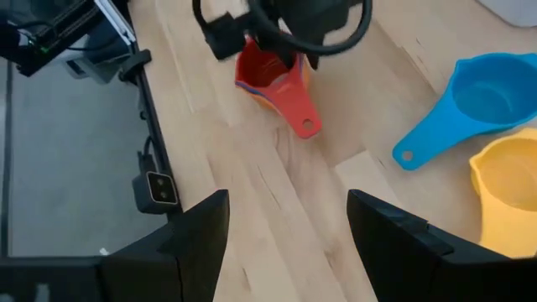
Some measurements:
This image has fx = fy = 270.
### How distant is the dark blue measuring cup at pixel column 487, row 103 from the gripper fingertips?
That's about 10.6 inches.

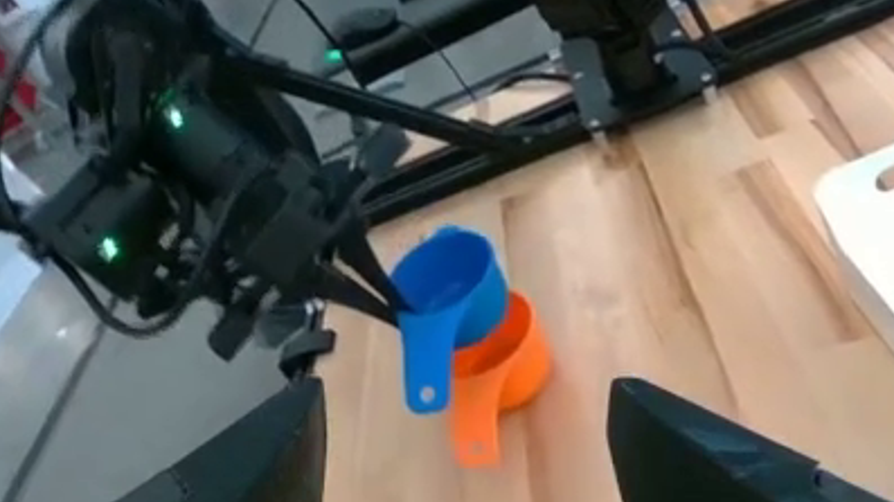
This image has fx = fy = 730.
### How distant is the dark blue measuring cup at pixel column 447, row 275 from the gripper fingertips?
That's about 16.2 inches.

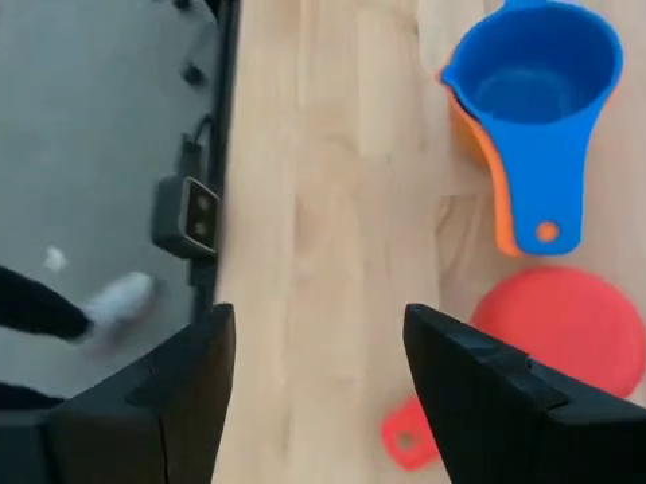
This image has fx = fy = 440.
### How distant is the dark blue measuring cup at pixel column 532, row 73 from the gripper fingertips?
That's about 8.9 inches.

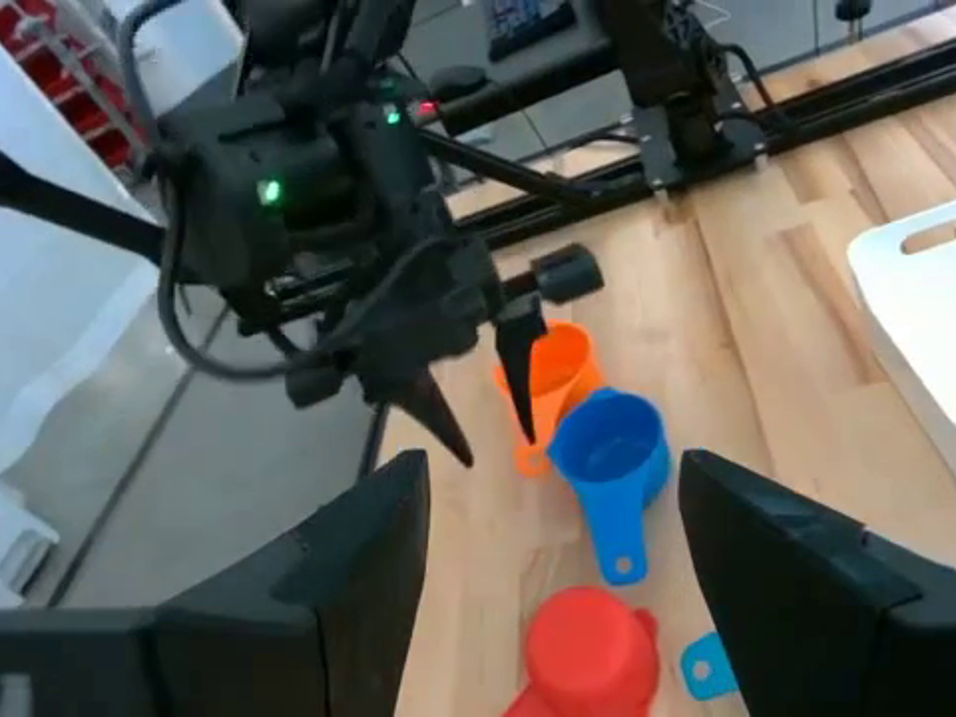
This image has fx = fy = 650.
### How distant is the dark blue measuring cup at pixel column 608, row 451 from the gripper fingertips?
That's about 15.2 inches.

